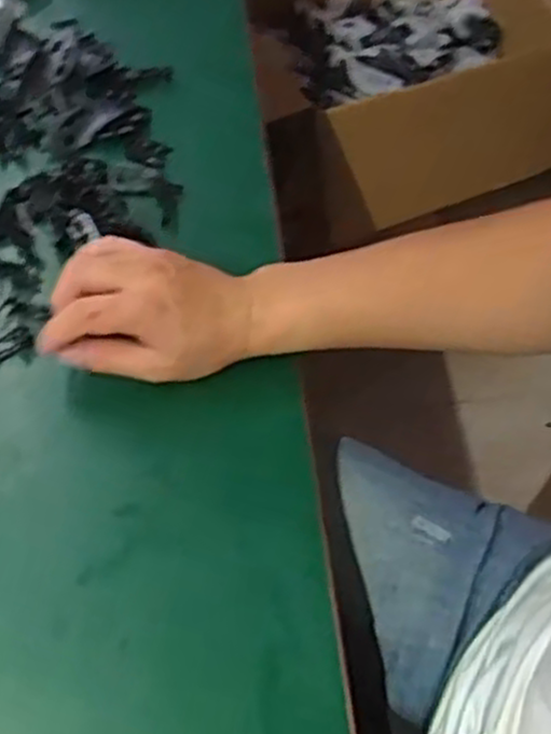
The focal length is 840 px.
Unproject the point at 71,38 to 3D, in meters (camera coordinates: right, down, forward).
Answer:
(-0.190, -0.304, 0.767)

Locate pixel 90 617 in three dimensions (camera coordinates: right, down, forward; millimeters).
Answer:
(-114, 153, 500)

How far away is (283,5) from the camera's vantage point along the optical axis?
131.1cm

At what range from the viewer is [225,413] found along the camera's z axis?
588mm

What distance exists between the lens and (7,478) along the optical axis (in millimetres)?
554

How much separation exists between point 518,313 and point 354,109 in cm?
64.7

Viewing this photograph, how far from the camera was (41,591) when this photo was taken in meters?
0.506

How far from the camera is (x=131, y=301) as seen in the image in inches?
21.20

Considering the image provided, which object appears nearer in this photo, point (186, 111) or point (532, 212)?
point (532, 212)

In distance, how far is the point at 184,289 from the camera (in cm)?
55.3

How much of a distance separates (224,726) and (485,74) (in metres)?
0.931

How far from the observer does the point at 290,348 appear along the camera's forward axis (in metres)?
0.586

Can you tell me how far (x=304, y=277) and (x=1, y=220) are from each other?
0.260 metres

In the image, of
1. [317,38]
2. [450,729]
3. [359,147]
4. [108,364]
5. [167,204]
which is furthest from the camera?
[317,38]

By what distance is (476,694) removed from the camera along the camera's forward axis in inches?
20.09

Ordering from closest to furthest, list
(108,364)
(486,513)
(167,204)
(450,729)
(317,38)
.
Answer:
1. (450,729)
2. (108,364)
3. (486,513)
4. (167,204)
5. (317,38)

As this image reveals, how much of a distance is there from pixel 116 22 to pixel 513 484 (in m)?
0.941

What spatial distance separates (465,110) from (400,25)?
22.6 cm

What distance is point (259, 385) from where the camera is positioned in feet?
1.962

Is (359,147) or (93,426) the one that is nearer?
(93,426)

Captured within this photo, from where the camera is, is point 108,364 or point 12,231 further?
point 12,231

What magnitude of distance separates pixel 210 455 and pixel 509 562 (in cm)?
21.6

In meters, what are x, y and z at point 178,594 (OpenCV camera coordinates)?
(-0.061, 0.141, 0.515)
